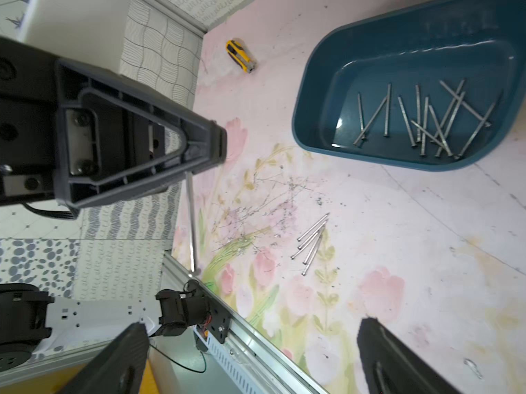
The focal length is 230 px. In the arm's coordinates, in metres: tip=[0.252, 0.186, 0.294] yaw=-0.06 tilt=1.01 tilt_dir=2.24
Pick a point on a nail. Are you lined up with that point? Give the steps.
Nail: pixel (410, 133)
Spot straight below the gripper: (421, 283)
Error right in the image ≈ 0.015 m (as if seen from straight overhead; perspective puts the point's pixel left of the landing spot)
Error up in the image ≈ 0.175 m
Image right, in the arm's axes = (cos(yaw), sin(yaw)) = (cos(-0.06), sin(-0.06)) = (0.998, -0.060)
Image up, in the arm's axes = (-sin(yaw), cos(yaw)) = (0.060, 0.998)
Move = error right · image right + error up · image up = 0.015 · (0.998, -0.060) + 0.175 · (0.060, 0.998) = (0.025, 0.174) m
Target = tip + move = (0.252, 0.186) + (0.025, 0.174) = (0.277, 0.360) m
Length of the move = √(0.025² + 0.174²) = 0.176 m
Lined up (within 0.02 m)? 0.176 ≥ 0.02, so no
